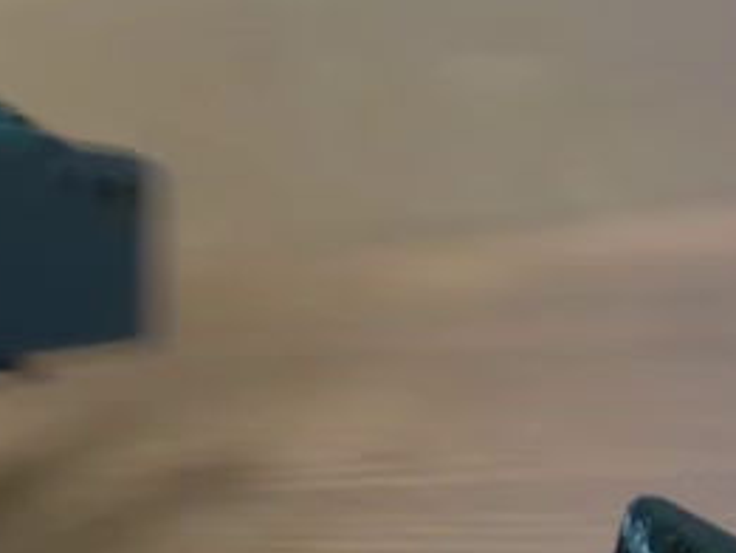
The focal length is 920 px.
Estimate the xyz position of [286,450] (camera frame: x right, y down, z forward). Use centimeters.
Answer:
(-4.5, 9.2, 49.9)

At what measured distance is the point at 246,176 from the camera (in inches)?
28.66

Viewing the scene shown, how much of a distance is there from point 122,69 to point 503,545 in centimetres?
49.2

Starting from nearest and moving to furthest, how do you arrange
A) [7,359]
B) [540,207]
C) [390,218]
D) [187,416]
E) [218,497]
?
[7,359], [218,497], [187,416], [540,207], [390,218]

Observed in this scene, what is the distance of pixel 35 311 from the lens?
29.4 centimetres

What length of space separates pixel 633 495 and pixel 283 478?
16.4 cm

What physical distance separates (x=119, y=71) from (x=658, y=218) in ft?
1.354

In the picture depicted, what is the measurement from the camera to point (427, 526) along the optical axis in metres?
0.420

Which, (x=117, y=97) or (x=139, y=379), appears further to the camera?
(x=117, y=97)

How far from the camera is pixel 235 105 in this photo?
2.294 feet

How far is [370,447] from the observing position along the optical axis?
483 millimetres

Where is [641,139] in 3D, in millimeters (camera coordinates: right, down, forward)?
(166, -87, 615)

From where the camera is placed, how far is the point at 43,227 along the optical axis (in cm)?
29.6

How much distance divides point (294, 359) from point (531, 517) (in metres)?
0.210

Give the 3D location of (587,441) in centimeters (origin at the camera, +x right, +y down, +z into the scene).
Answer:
(9.5, 7.3, 44.6)

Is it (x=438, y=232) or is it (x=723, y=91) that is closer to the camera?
(x=723, y=91)

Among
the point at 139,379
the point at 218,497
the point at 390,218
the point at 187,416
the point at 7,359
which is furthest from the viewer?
the point at 390,218

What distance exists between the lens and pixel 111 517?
1.578ft

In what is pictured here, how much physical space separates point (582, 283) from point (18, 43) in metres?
0.497

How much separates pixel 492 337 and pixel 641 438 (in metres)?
0.124

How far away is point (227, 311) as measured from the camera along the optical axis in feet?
2.215

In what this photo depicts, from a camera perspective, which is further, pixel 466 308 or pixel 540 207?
pixel 540 207

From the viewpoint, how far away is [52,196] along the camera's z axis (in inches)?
11.79
